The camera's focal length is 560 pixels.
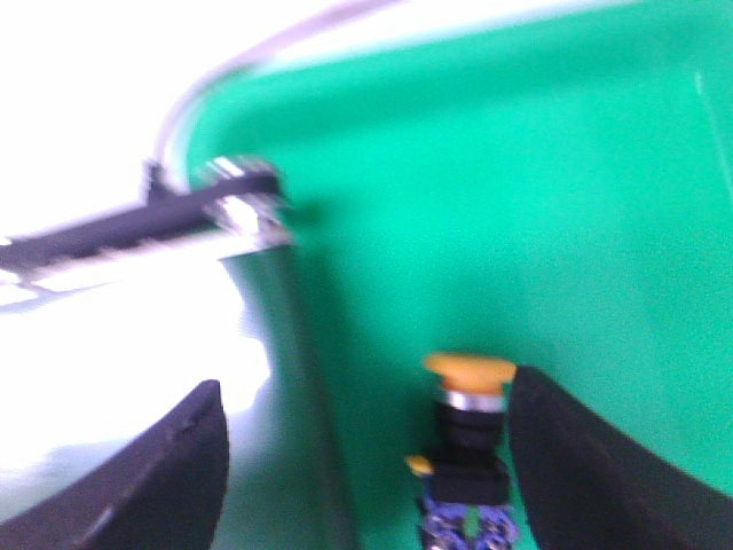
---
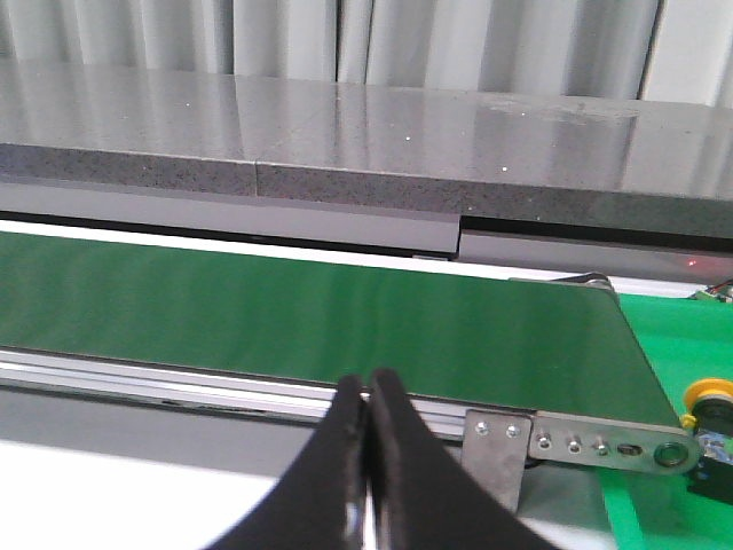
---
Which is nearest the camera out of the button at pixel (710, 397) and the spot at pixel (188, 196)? the button at pixel (710, 397)
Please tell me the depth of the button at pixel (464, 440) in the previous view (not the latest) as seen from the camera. 8.3 in
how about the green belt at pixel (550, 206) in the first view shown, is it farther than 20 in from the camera nope
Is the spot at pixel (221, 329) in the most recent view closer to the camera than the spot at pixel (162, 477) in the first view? nope
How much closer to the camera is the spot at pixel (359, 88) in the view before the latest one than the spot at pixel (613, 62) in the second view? 33.7 in
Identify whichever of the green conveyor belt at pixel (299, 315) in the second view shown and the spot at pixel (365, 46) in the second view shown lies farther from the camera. the spot at pixel (365, 46) in the second view shown
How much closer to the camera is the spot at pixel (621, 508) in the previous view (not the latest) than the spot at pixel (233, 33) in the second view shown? 45.5 in
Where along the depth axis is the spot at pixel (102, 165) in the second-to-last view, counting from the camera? 9.7 in
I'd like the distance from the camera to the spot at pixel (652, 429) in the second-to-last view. 9.1 in
